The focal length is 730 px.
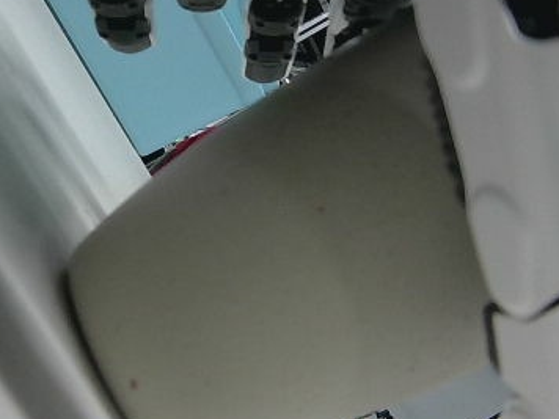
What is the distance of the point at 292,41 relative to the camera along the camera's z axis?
0.209 metres

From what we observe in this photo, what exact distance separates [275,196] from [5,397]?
54 millimetres

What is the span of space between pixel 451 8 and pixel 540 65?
11 millimetres

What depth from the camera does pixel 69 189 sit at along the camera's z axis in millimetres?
212

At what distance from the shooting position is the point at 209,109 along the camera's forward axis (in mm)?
524

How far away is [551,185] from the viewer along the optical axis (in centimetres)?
8.7

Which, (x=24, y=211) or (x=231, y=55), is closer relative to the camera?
(x=24, y=211)

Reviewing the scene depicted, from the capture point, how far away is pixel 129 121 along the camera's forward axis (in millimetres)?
516

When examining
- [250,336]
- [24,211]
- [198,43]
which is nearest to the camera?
[250,336]

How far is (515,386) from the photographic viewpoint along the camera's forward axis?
115 millimetres

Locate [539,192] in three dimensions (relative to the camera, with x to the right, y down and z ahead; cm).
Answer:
(3.0, -0.2, 8.8)

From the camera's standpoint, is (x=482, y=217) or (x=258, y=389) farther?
(x=258, y=389)

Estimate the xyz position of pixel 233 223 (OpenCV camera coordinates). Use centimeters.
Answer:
(-0.8, 0.2, 12.6)

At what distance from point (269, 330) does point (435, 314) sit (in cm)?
2.8

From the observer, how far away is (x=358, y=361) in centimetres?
12.9

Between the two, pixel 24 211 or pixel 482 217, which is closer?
pixel 482 217

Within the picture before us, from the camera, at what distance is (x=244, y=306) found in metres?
0.125

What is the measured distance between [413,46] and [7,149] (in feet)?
0.318

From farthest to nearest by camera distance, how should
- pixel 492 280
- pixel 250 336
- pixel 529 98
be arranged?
pixel 250 336 > pixel 492 280 > pixel 529 98

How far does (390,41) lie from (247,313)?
0.055 metres

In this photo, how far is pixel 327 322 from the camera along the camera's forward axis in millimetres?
125

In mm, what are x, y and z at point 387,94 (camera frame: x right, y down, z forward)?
(18, -20, 126)

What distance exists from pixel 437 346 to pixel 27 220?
0.280 ft
